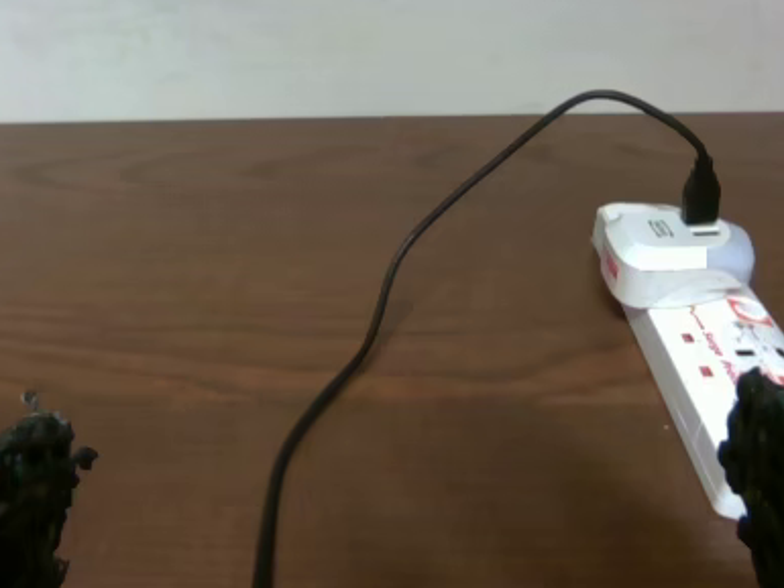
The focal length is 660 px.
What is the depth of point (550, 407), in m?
0.314
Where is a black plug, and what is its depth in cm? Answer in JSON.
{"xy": [699, 210], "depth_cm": 33.1}
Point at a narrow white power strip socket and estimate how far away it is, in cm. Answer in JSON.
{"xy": [677, 265], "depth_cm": 32.2}
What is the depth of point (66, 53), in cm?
60.0
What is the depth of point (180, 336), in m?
0.367
